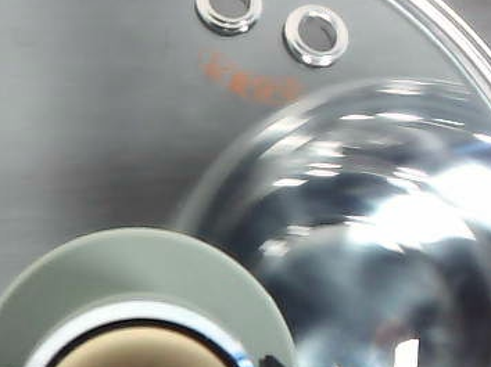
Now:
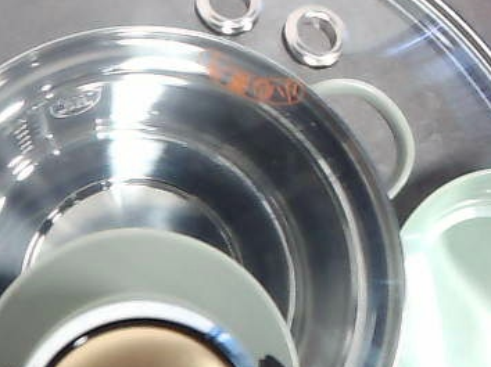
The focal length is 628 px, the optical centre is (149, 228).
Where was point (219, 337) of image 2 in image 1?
moved
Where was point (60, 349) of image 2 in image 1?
moved
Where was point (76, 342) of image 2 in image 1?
moved
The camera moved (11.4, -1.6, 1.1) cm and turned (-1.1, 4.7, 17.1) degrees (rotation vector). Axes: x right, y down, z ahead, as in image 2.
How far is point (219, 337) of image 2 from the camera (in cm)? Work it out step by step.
Match in image 1: it moved, so can't triangulate
Estimated depth ≈ 10.0 cm
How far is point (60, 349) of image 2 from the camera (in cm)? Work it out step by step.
Match in image 1: it moved, so can't triangulate
Estimated depth ≈ 10.1 cm
